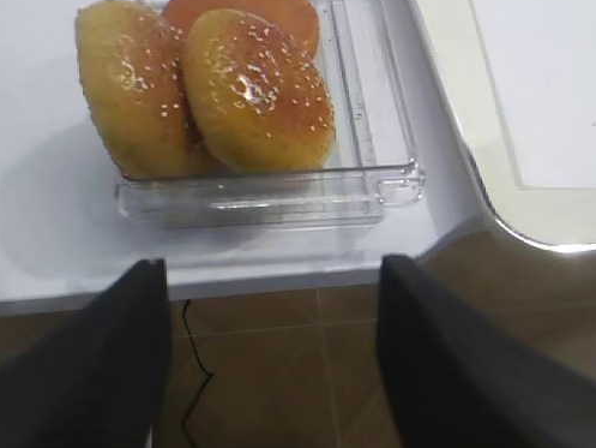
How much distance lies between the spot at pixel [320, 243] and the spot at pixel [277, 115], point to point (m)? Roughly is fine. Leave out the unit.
0.07
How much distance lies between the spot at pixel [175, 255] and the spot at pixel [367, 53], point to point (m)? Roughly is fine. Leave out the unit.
0.18
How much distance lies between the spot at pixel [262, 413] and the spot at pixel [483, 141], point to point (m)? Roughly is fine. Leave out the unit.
0.79
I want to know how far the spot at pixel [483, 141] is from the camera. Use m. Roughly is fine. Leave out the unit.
0.33
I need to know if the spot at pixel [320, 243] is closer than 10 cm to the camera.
No
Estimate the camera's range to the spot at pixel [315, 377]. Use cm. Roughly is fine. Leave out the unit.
105
